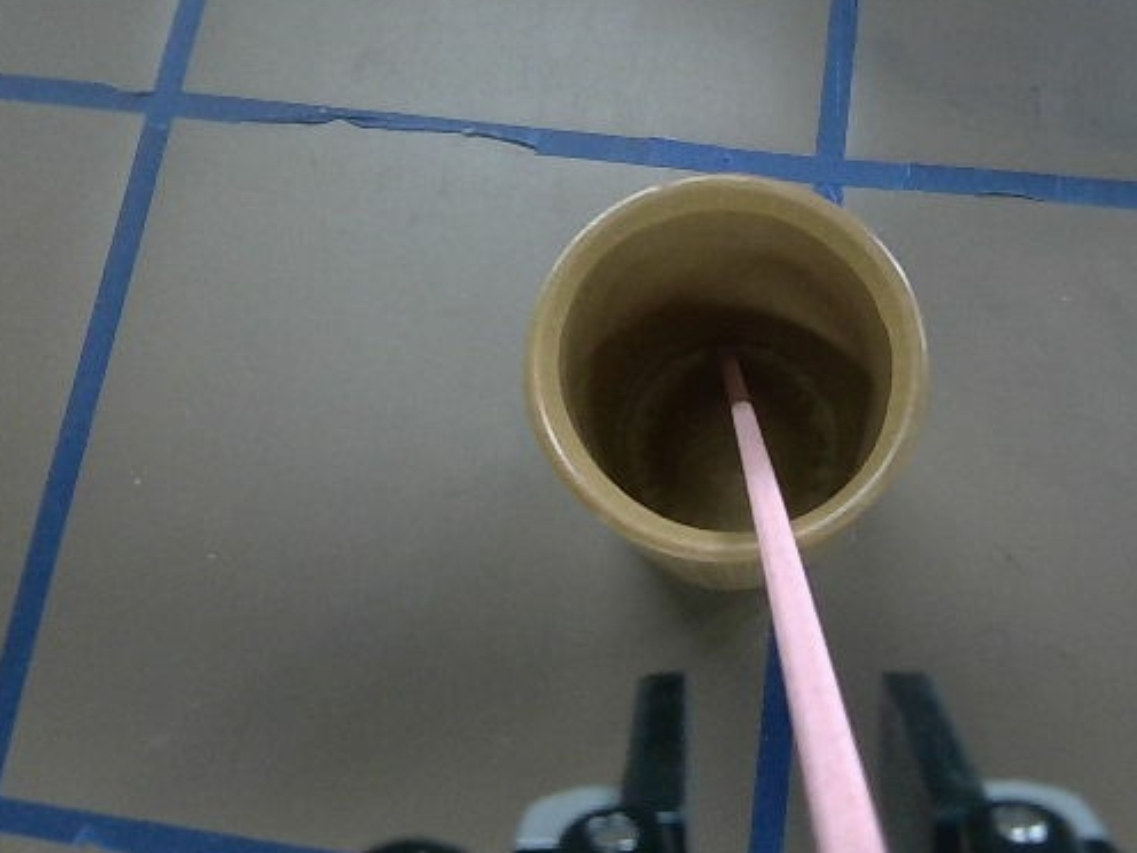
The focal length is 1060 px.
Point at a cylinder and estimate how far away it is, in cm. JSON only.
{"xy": [702, 264], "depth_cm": 25.0}
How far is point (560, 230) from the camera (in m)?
0.363
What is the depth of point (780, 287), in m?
0.259
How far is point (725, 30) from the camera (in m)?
0.380
